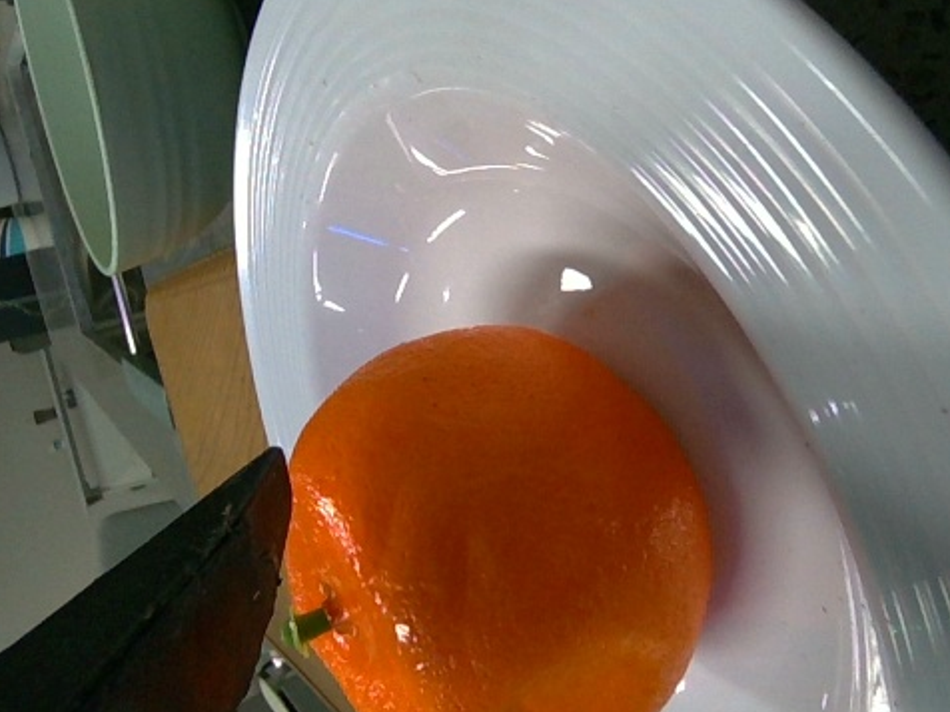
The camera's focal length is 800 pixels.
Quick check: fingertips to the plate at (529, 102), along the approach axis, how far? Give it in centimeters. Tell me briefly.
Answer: 3 centimeters from the fingertips.
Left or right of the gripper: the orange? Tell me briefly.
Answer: left
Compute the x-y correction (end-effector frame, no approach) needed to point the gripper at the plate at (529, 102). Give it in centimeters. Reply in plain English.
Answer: Needs 1 centimeter to the left and 4 centimeters up to point at the plate at (529, 102).
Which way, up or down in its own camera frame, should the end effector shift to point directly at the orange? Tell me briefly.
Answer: Move down in the image.
